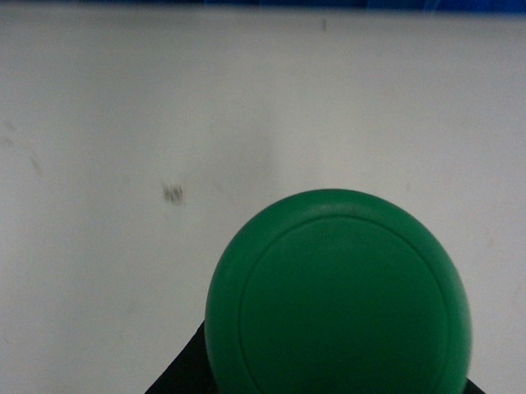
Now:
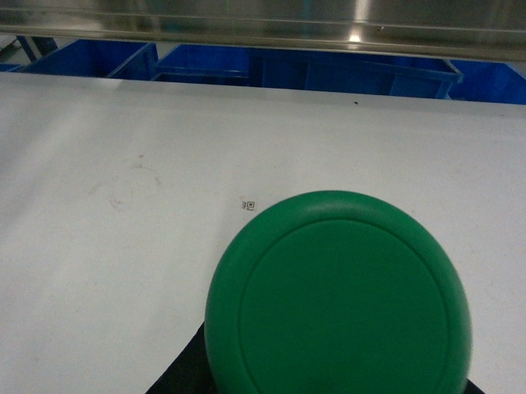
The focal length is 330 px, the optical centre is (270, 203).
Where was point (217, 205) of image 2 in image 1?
[126, 197]
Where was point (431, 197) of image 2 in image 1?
[431, 160]
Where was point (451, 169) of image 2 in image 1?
[457, 116]
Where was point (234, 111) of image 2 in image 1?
[153, 45]
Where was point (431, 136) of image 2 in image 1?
[429, 69]
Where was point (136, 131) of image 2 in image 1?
[4, 85]
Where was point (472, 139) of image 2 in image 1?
[483, 70]
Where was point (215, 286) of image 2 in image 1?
on the gripper
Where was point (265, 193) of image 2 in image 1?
[198, 172]
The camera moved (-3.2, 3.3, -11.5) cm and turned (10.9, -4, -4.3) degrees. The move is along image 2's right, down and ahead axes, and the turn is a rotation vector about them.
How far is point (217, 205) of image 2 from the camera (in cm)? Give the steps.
Same point in image 1: (126, 197)
Lens distortion: small
Without the rotation = (126, 197) rotated by (-10.9, 4, 4.3) degrees = (150, 250)
Parallax in x = 150 − 217 = -67 px
Pixels from centre = 150 − 270 = -120 px
Depth = (focal length × move right − pixels from centre × move ahead) / parallax = (330 × (-3.2) − (-120) × (-11.5)) / (-67) = (-1056 − 1380) / (-67) = -2436 / (-67) = 36.4 cm
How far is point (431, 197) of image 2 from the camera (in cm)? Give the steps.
Same point in image 1: (431, 160)
Lens distortion: small
Without the rotation = (431, 160) rotated by (-10.9, 4, 4.3) degrees = (461, 236)
Parallax in y = 236 − 197 = 39 px
Pixels from centre = 236 − 203 = 33 px
Depth = (focal length × move down − pixels from centre × move ahead) / parallax = (330 × 3.3 − 33 × (-11.5)) / 39 = (1089 − (-379.5)) / 39 = 1468.5 / 39 = 37.7 cm
